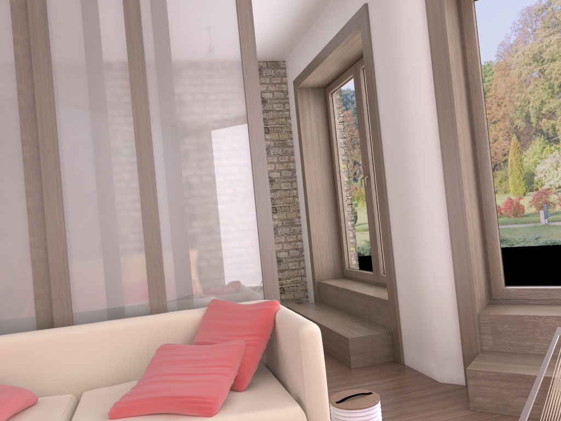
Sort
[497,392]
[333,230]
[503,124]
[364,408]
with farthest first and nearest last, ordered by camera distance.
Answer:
[333,230]
[503,124]
[497,392]
[364,408]

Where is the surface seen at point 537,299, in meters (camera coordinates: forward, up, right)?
(3.29, -0.60, 1.74)

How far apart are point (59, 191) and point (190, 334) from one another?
3.71 ft

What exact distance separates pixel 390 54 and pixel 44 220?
2.63m

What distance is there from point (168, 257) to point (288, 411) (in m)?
1.29

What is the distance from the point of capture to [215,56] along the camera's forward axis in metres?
3.07

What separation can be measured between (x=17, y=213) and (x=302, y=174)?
3.51m

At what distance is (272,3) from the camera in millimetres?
4536

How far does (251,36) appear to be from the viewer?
313 centimetres

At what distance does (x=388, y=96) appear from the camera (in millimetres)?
3698

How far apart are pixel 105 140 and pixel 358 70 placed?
9.39ft

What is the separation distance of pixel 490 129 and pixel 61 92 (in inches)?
112

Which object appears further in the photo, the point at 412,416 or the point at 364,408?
the point at 412,416

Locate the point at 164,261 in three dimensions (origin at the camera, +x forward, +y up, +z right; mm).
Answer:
(2929, -309, -699)

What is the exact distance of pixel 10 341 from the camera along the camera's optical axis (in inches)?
97.2

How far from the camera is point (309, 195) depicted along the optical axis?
5.71m

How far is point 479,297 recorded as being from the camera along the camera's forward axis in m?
3.25

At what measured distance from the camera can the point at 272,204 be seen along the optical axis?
604 cm

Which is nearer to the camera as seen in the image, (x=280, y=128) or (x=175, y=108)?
(x=175, y=108)

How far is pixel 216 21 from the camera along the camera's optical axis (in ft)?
10.1

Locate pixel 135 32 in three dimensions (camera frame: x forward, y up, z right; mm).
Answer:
(2941, 1079, -880)

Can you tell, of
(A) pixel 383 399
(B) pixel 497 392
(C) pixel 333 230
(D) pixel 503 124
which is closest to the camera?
(B) pixel 497 392

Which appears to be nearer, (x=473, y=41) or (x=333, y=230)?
(x=473, y=41)
